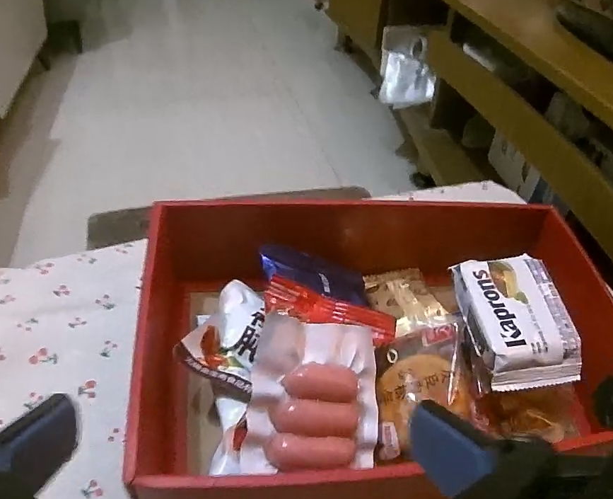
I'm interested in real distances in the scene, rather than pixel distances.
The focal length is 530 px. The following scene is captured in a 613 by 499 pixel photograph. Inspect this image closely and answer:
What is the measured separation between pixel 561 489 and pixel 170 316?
0.849ft

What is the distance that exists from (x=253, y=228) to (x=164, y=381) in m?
0.114

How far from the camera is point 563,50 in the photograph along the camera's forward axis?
1.825ft

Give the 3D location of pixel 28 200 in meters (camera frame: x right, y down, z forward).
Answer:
(-0.508, -0.097, 0.877)

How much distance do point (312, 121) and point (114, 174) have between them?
467mm

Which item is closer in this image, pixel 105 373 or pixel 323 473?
pixel 323 473

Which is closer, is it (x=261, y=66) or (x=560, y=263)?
(x=560, y=263)

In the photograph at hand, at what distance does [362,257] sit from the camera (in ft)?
1.173

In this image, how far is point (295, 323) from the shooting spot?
0.242m

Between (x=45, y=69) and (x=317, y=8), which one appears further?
(x=317, y=8)

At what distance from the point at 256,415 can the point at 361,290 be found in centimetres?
12.7

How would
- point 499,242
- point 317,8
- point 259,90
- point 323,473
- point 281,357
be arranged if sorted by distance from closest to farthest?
1. point 323,473
2. point 281,357
3. point 499,242
4. point 259,90
5. point 317,8

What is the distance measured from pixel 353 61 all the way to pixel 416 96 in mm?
631

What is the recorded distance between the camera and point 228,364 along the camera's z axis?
26.8 centimetres

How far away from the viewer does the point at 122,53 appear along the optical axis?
1.482 metres

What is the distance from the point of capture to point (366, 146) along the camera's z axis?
1.119 meters

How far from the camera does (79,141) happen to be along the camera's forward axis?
104.8 cm

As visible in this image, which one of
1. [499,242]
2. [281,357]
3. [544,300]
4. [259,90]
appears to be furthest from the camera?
[259,90]

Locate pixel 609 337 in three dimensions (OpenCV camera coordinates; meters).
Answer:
(0.193, 0.051, 0.292)

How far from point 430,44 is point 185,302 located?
2.198 ft

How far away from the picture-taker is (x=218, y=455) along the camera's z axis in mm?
244

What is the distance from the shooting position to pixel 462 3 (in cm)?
66.6

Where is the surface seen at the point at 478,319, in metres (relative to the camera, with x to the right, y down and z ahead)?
(0.089, 0.035, 0.260)
